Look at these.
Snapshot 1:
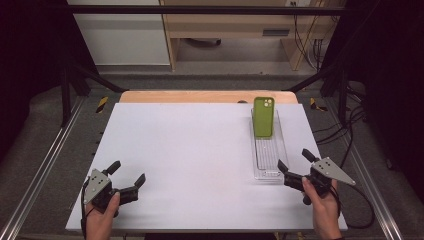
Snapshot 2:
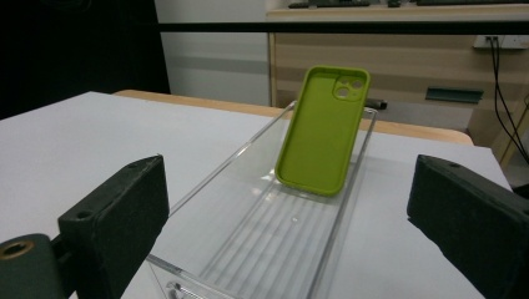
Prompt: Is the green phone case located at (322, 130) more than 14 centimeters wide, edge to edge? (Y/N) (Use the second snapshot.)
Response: N.

